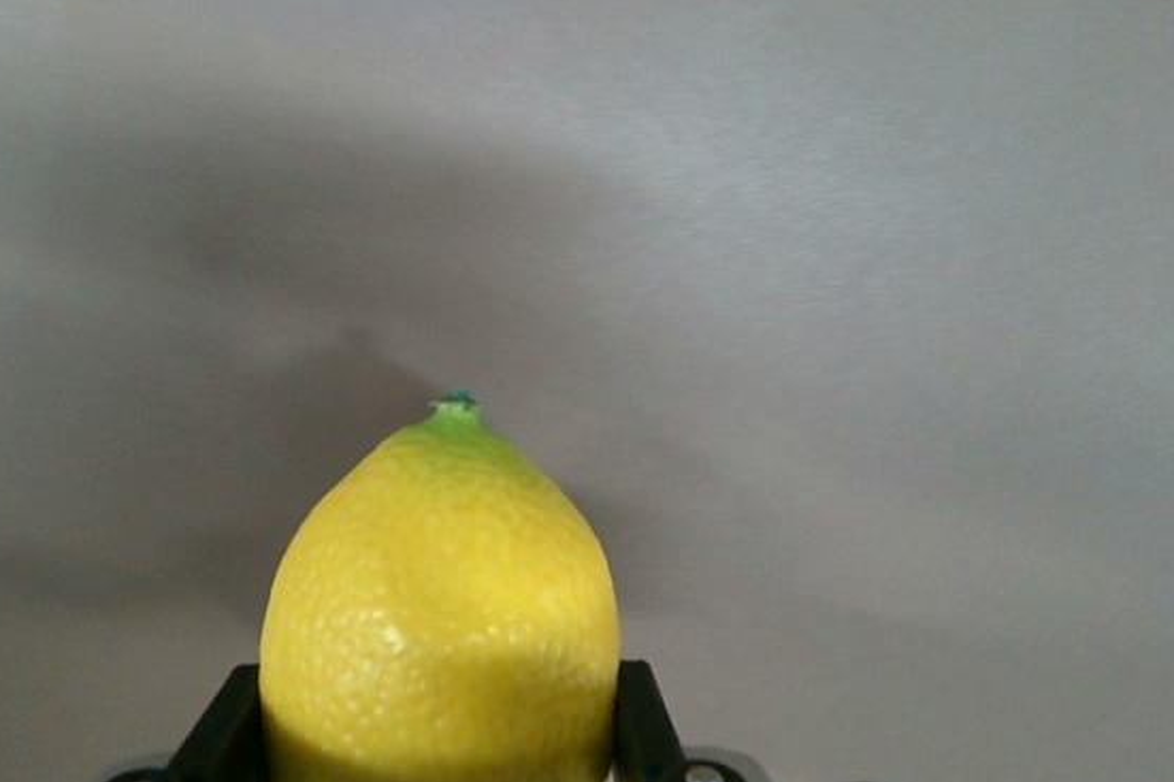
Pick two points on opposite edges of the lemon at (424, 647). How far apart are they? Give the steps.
True size ≈ 6.1 cm
Edges: (263, 647), (618, 647)
Apparent size = 618 - 263 = 355 px
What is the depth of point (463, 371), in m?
0.205
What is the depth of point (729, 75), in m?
0.188
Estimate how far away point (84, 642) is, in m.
0.225
